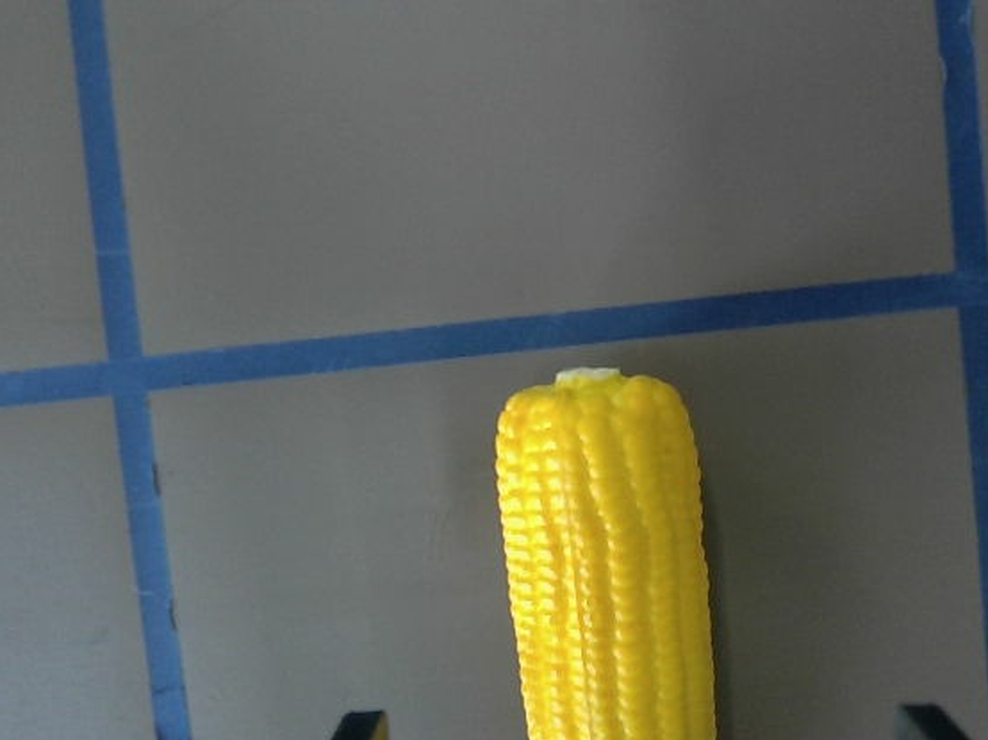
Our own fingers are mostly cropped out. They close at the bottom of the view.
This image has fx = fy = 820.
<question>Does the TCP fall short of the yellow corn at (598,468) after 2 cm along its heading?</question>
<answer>Yes</answer>
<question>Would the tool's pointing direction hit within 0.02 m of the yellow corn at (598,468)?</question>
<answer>No</answer>
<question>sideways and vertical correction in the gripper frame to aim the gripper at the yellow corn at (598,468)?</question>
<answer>Left: 0.6 cm, up: 4.5 cm</answer>
